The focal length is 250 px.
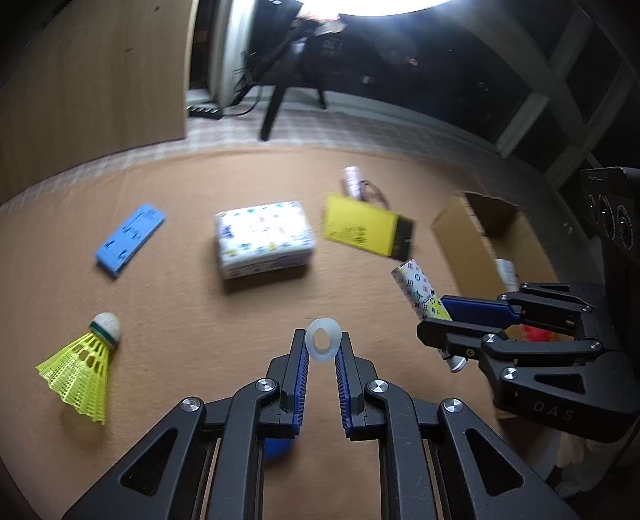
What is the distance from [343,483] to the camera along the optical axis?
0.132 m

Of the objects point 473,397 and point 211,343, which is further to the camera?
point 473,397

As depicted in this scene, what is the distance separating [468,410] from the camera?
0.204 ft

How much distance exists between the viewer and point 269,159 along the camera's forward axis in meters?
0.276

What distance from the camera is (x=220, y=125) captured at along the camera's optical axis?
302 mm

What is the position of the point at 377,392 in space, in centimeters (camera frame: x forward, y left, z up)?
(7.7, -1.9, -4.1)

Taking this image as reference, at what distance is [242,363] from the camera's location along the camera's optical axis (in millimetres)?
162

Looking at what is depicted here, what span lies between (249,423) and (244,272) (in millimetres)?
138

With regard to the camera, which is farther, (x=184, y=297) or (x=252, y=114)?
(x=252, y=114)

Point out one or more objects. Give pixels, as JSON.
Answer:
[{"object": "small translucent white cap", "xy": [323, 345]}]

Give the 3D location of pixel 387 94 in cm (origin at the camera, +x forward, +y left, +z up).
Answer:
(44.5, -15.0, 41.2)

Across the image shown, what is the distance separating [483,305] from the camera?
134 millimetres

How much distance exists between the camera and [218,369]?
0.155 metres

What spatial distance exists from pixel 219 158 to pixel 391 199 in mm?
221

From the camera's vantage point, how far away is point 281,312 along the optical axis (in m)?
0.189

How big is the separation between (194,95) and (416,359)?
1.697 ft

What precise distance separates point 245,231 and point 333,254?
8.5cm

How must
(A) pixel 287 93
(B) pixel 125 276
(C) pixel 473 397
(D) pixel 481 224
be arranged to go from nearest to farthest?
(B) pixel 125 276
(C) pixel 473 397
(D) pixel 481 224
(A) pixel 287 93
